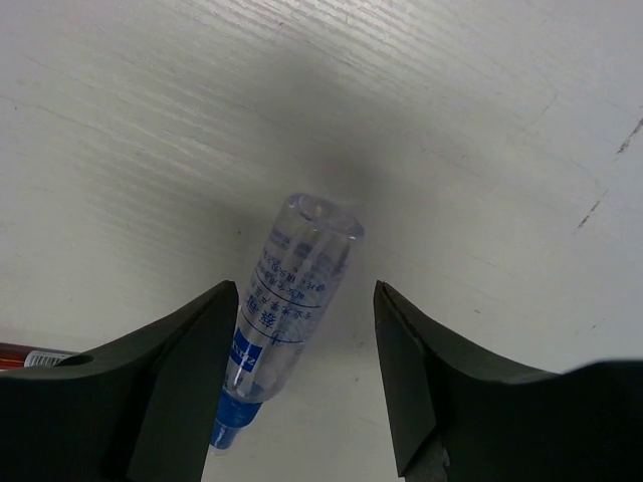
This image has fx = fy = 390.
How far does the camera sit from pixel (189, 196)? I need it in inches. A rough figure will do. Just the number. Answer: 6
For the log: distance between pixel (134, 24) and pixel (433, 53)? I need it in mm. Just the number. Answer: 101
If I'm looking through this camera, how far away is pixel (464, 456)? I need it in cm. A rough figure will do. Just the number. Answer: 6
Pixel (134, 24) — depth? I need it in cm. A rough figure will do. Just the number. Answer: 13
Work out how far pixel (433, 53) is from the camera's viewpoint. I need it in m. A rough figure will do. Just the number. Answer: 0.14
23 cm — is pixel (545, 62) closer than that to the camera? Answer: Yes
